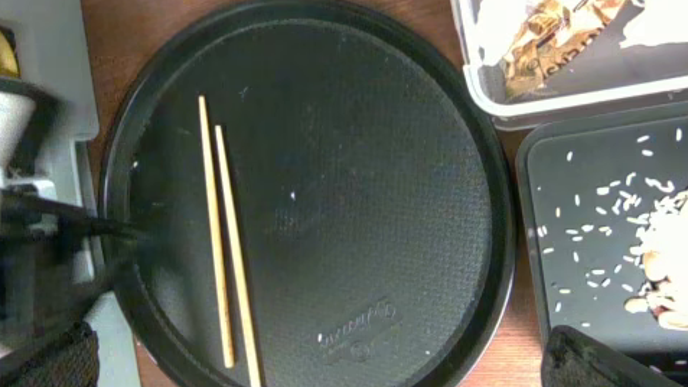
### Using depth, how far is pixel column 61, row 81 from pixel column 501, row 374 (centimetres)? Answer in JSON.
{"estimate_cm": 44.7}

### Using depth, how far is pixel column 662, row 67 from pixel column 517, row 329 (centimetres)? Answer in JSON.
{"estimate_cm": 19.9}

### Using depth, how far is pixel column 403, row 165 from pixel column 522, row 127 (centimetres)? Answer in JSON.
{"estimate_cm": 8.8}

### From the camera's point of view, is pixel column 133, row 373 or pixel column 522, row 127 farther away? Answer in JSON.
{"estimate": "pixel column 133, row 373"}

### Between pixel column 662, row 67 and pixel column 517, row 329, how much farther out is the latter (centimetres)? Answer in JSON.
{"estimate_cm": 4.8}

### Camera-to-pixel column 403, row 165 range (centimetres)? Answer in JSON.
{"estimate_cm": 35.9}

